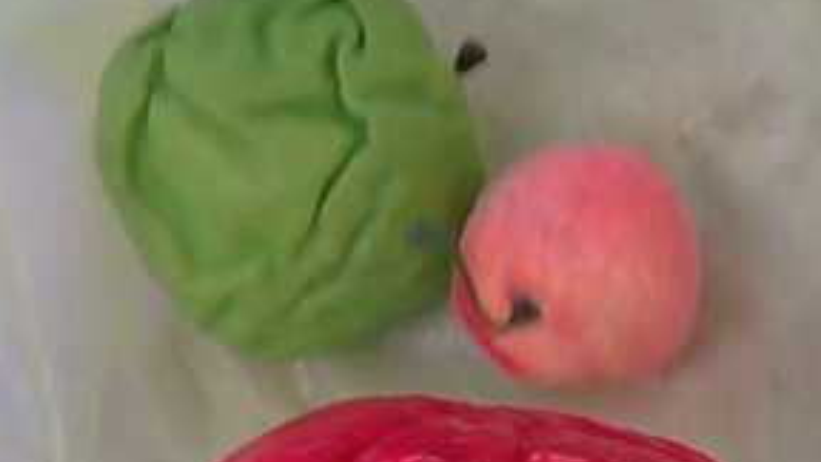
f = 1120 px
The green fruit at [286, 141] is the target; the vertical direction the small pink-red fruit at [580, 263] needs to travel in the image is up.
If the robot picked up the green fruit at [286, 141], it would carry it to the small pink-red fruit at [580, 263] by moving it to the right in the frame.
